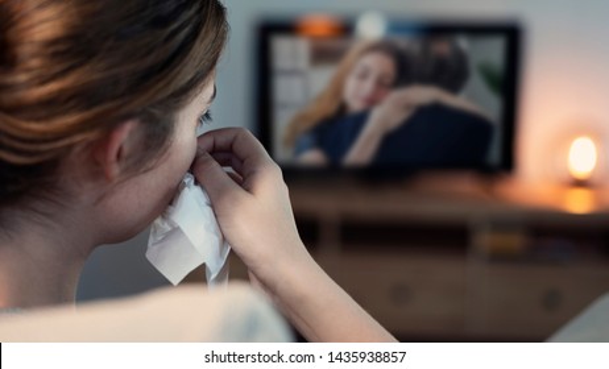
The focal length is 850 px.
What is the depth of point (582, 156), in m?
2.283
